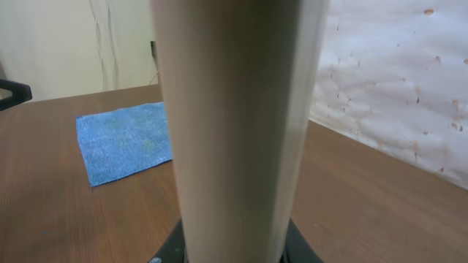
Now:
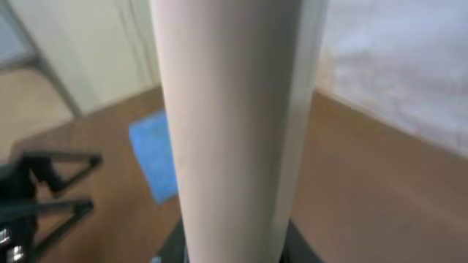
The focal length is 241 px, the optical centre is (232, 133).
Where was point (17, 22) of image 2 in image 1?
out of view
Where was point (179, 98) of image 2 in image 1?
moved
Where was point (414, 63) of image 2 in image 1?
[376, 77]
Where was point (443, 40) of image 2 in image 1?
[400, 55]
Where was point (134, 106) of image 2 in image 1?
[90, 102]
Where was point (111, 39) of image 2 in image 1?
[80, 48]
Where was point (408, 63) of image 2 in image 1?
[370, 78]
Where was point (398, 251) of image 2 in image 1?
[371, 247]
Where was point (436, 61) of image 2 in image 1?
[395, 74]
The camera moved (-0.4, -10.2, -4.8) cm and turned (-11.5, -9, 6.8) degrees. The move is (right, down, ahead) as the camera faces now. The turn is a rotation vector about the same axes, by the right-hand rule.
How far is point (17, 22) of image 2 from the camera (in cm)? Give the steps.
Same point in image 1: out of view, so can't triangulate
Estimated depth ≈ 109.3 cm
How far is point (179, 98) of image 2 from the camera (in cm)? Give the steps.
Same point in image 1: it moved, so can't triangulate
Estimated depth ≈ 4.8 cm
